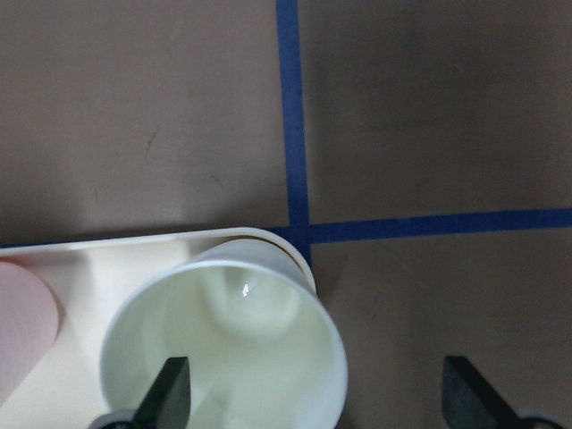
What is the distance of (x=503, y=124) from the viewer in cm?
19.5

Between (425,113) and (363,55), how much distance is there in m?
0.040

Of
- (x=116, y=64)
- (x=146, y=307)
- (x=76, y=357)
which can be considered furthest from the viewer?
(x=76, y=357)

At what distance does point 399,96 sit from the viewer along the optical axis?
0.634ft

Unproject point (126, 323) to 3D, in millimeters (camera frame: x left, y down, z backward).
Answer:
(58, 39, -147)

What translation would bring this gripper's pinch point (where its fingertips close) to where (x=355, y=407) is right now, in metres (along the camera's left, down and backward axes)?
(-0.023, 0.044, -0.058)

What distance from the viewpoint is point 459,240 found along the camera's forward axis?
0.204 m

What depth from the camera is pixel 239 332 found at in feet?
0.676

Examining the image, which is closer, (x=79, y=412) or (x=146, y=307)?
(x=146, y=307)

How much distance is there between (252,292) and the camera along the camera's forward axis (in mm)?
206

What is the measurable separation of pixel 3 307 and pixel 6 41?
0.121 metres

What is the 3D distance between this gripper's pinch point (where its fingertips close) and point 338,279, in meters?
0.055

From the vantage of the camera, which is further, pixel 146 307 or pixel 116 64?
pixel 116 64

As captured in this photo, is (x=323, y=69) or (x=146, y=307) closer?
(x=146, y=307)

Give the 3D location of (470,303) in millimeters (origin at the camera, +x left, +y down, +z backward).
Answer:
(-92, 45, -209)

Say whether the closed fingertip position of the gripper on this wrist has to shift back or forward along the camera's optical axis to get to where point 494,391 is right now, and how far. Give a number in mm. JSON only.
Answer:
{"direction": "back", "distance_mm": 41}

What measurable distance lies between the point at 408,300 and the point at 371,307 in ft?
0.063

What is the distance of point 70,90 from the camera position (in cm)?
19.2

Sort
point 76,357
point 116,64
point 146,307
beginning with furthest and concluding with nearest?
point 76,357 → point 116,64 → point 146,307

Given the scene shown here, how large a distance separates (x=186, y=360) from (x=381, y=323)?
10.9 centimetres

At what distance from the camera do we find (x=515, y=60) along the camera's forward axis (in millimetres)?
191

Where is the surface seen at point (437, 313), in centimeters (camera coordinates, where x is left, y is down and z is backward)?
(-7.5, 5.1, -21.0)

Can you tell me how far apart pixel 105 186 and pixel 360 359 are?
0.154 m

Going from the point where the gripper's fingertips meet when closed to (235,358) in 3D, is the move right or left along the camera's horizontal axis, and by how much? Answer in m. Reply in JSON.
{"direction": "left", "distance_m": 0.037}

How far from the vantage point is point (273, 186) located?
0.199 metres

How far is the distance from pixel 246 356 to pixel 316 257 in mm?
58

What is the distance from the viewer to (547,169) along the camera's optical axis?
7.82 inches
